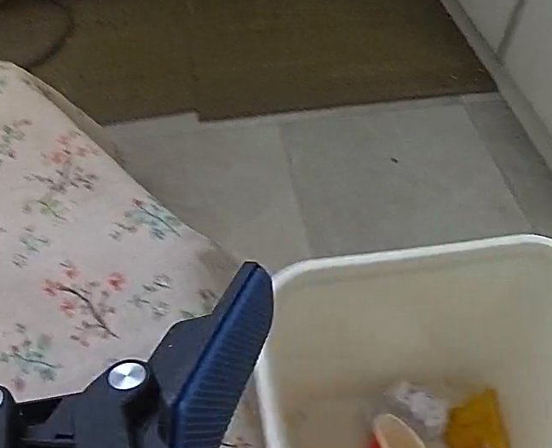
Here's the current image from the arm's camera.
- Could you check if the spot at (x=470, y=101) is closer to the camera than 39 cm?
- No.
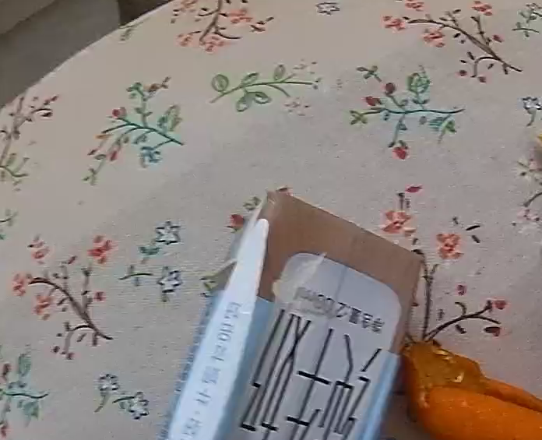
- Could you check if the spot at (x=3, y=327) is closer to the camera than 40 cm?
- Yes.
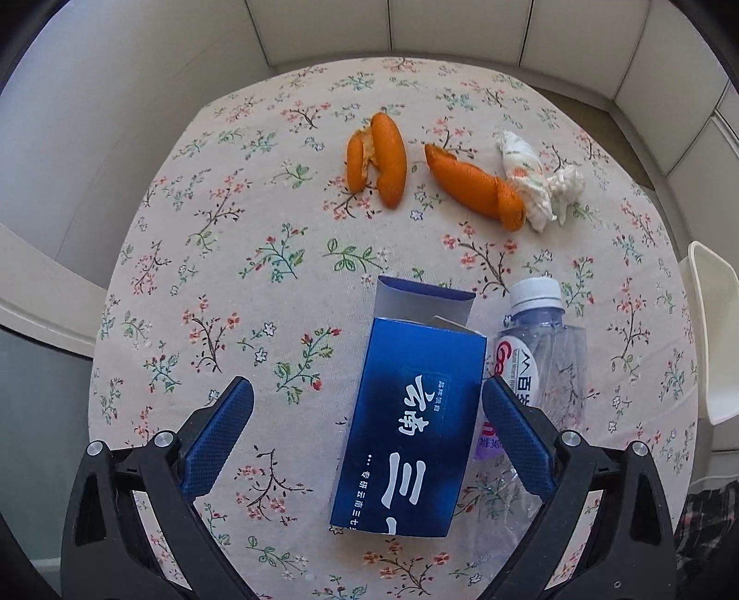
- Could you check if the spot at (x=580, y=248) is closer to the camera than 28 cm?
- Yes.
